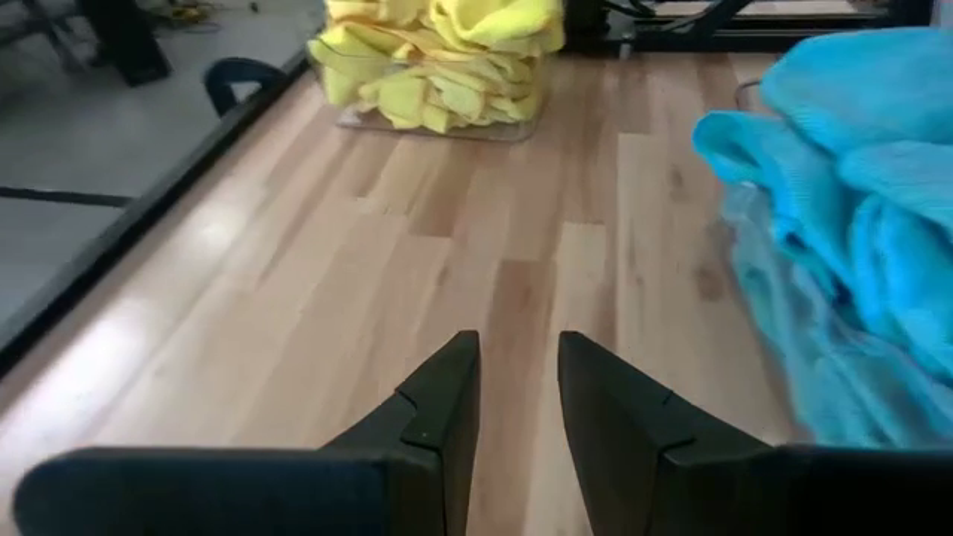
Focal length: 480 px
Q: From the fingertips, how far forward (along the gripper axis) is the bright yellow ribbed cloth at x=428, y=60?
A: About 15.6 in.
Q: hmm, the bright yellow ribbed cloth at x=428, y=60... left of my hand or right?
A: Easy: left.
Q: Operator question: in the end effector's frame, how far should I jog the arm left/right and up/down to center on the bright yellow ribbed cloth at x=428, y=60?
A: Move the gripper 2.4 in left and 3.5 in up.
